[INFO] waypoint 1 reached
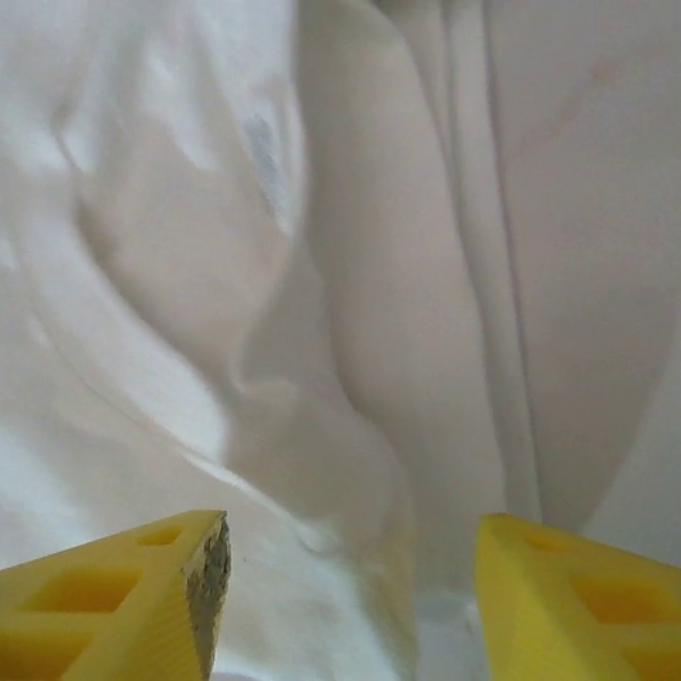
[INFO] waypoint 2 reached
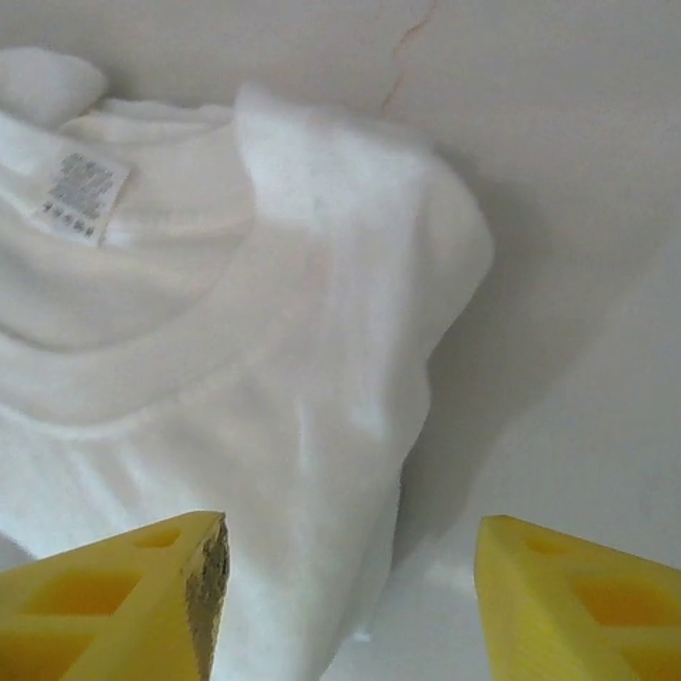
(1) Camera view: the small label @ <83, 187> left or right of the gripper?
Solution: Left
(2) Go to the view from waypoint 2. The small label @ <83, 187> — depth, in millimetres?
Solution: 176 millimetres
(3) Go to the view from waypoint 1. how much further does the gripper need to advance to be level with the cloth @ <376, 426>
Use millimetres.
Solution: 44 millimetres
